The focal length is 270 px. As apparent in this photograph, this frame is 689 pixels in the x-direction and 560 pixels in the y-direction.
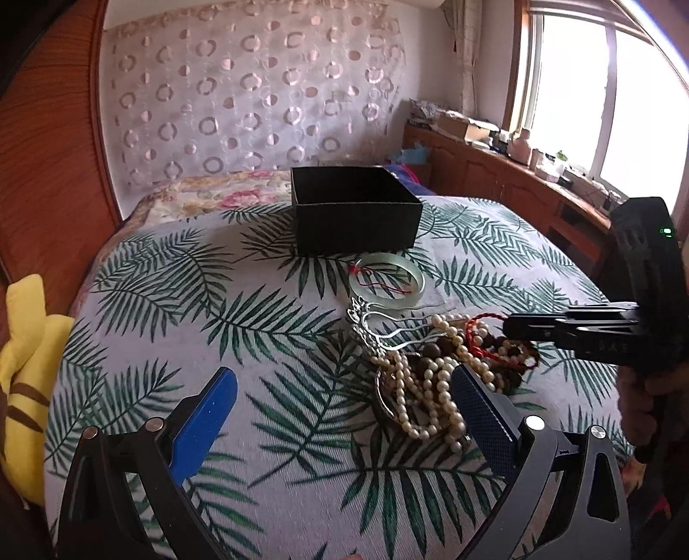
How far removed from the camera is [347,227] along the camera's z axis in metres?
0.249

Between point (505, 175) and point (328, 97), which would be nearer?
point (505, 175)

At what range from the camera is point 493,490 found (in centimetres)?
10.9

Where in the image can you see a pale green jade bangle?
(387,280)

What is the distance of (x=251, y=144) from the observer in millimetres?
1689

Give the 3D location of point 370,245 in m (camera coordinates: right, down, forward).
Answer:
(0.028, -0.049, 0.271)

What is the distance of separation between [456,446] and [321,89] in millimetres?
2161

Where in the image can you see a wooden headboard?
(47,151)

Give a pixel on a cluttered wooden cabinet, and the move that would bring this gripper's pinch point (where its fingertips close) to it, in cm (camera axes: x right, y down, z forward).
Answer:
(516, 172), offset (94.9, -69.4, 98.6)

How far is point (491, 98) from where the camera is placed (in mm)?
1391

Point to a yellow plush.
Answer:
(30,371)

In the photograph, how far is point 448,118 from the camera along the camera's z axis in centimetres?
147.9

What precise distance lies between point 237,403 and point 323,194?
0.906 feet

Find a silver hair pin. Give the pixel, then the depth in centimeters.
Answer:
(365,335), 18.5 centimeters

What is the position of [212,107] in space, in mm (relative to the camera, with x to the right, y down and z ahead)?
(-943, -1327, 1373)

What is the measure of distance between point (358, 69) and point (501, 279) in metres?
2.085

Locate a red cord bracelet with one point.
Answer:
(486,340)

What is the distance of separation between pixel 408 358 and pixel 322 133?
6.855 feet

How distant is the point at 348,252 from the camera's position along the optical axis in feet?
0.890

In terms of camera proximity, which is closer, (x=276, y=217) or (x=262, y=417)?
(x=262, y=417)

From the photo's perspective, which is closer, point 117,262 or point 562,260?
point 117,262

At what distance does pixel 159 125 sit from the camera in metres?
1.286

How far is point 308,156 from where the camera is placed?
1.902m
